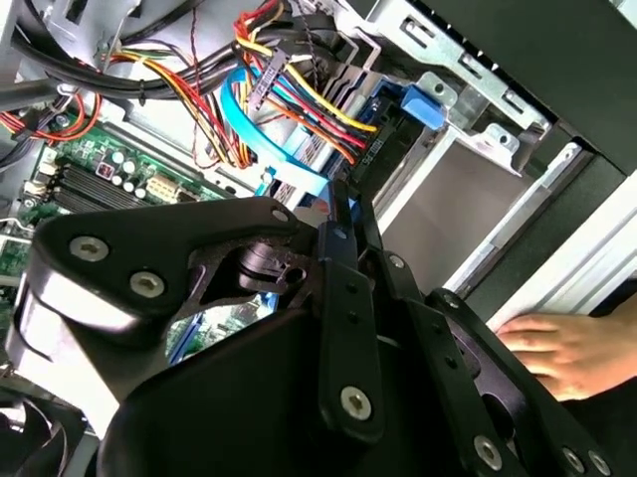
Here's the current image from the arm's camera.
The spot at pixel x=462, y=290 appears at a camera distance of 7in.
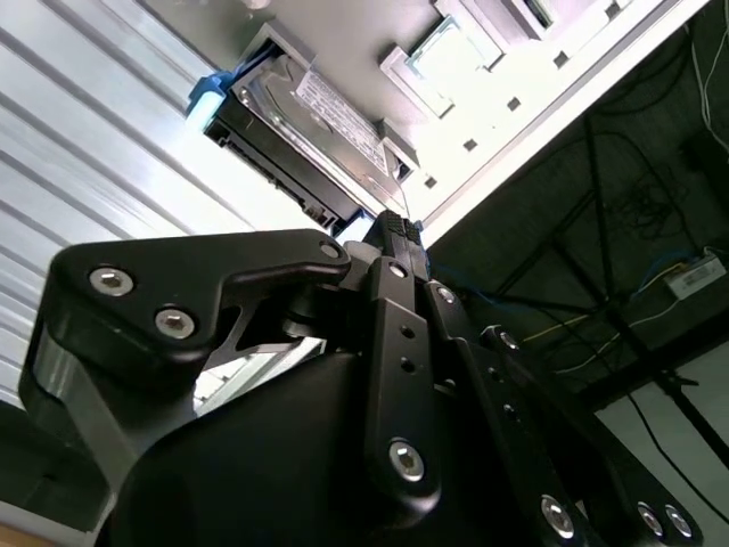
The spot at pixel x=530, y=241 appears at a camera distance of 51in.
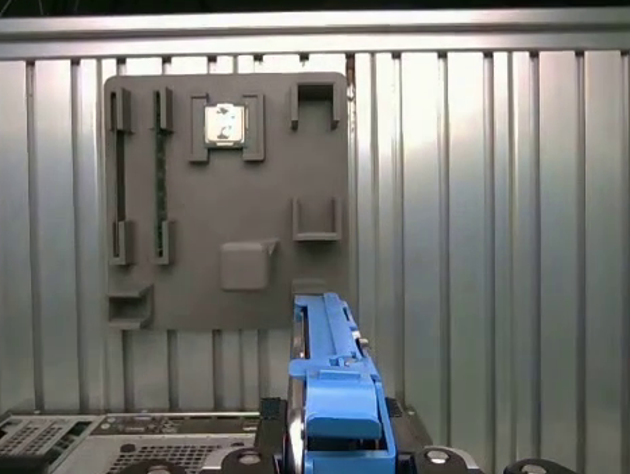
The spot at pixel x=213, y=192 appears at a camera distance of 18in.
